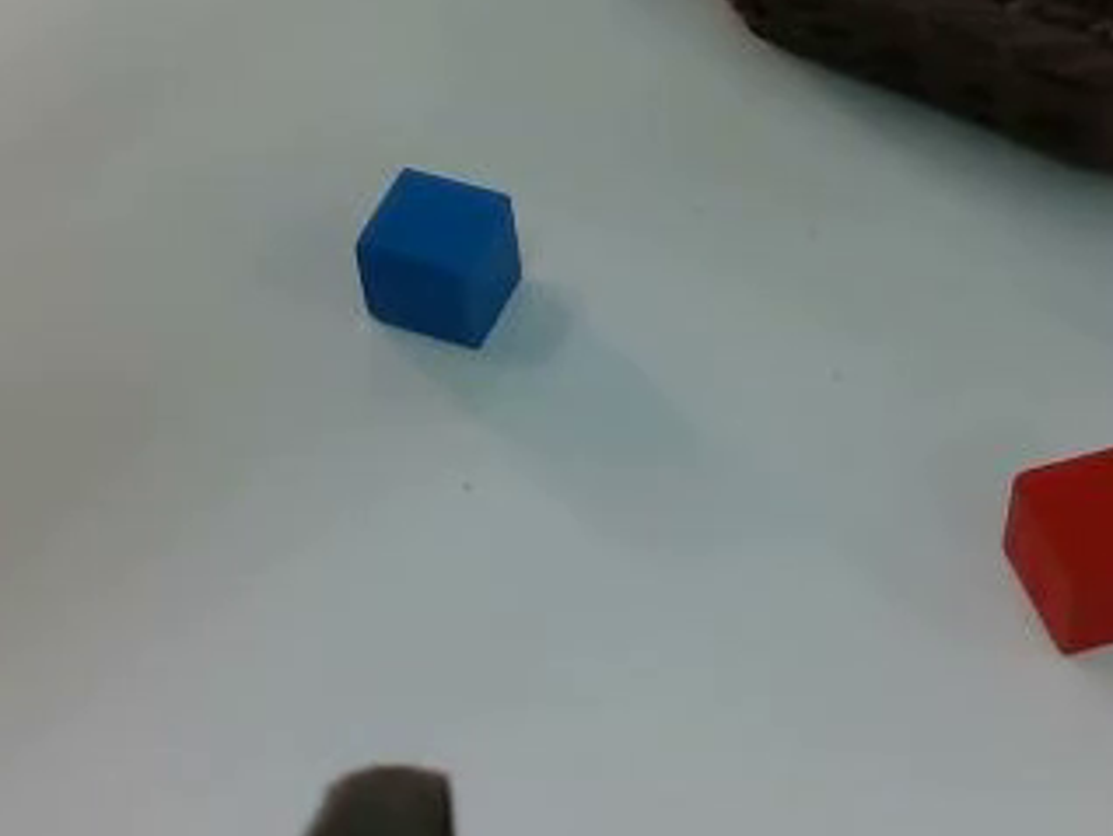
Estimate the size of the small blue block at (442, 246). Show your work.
True size ≈ 3.8 cm
Opposite edges: (420, 333), (459, 181)
Size in the image = √((459 − 420)² + (333 − 181)²) = 157 px
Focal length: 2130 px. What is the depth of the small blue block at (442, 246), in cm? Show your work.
Depth = focal length × true size / size in the image = 2130 × 3.8 / 157 = 51.6 cm
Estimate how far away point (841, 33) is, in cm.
54.7
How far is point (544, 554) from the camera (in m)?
0.475
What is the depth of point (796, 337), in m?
0.513
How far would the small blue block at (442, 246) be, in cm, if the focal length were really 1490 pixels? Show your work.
Depth = focal length × true size / size in the image = 1490 × 3.8 / 157 = 36.1 cm
